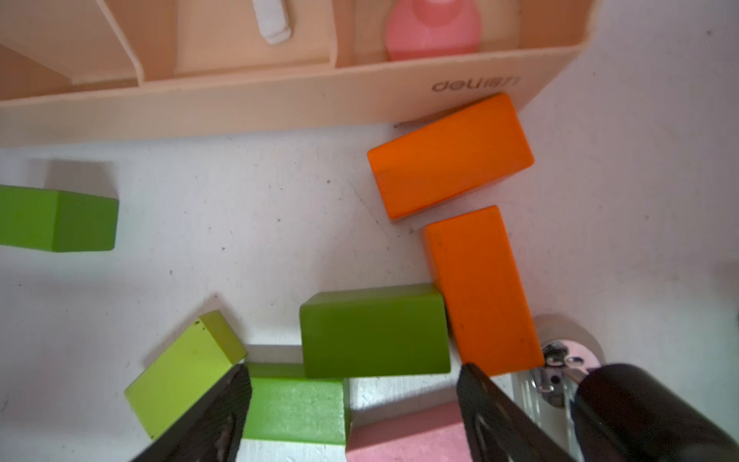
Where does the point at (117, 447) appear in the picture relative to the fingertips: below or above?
below
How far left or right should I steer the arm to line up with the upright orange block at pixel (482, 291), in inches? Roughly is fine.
right by 2 inches
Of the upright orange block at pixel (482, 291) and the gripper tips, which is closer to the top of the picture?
the upright orange block at pixel (482, 291)
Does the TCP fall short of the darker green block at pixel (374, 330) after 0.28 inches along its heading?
yes
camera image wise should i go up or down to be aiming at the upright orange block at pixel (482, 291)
up
